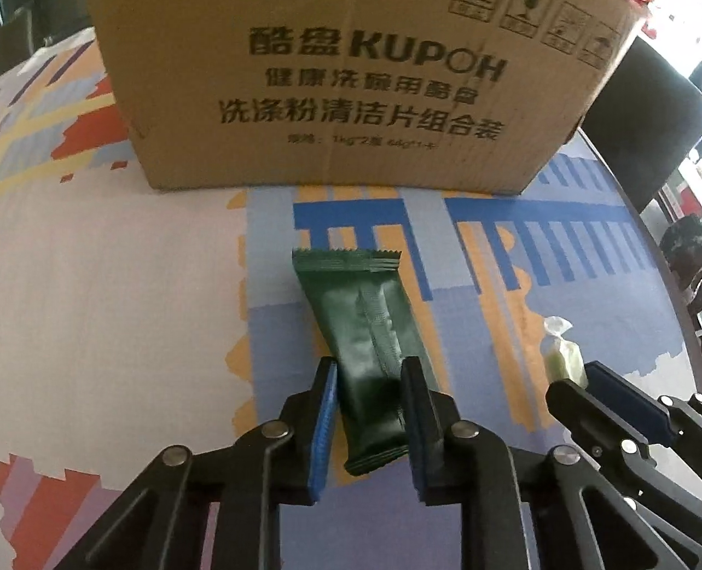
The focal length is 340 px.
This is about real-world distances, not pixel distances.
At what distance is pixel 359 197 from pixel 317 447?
137 mm

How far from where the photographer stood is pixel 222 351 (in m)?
0.136

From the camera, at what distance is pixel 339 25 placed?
0.305 ft

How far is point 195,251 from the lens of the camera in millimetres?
155

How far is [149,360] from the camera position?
12.9 centimetres

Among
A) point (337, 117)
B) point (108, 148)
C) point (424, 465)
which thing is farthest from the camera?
point (108, 148)

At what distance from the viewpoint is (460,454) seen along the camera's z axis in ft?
0.227

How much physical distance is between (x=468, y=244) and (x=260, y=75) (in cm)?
13.4

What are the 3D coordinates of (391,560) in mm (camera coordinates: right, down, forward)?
(15, 113, 103)

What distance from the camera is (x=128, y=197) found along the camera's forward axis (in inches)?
6.50

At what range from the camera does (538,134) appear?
0.464 ft

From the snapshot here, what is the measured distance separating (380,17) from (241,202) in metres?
0.116

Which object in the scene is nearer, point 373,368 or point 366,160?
point 373,368

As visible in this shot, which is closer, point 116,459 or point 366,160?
point 116,459

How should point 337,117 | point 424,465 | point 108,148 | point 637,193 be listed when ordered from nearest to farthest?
point 424,465
point 337,117
point 108,148
point 637,193

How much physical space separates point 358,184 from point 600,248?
17.6 cm

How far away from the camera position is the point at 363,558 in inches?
4.06

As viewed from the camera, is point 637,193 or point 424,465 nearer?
point 424,465

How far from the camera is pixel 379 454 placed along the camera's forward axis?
10.8 centimetres

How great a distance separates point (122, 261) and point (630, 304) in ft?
1.032

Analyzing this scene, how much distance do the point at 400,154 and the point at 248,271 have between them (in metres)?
0.094

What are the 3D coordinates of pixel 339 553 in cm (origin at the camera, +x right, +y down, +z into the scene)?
(-0.6, 10.8, 10.3)

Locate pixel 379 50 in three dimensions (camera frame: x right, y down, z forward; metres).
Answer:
(0.010, -0.088, 0.103)
